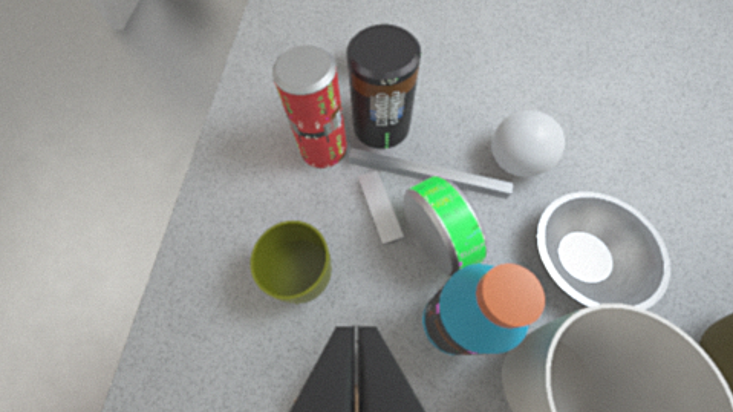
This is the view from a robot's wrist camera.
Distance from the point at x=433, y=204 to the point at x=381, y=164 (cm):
11
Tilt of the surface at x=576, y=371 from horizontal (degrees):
0
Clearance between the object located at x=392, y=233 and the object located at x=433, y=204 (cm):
1
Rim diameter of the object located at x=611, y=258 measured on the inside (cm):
10
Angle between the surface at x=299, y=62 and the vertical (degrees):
90
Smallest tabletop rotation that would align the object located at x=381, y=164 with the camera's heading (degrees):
72
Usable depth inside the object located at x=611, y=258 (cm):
3
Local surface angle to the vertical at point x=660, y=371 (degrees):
5
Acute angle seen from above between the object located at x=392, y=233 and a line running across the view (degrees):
71
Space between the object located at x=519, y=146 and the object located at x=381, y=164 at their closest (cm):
1
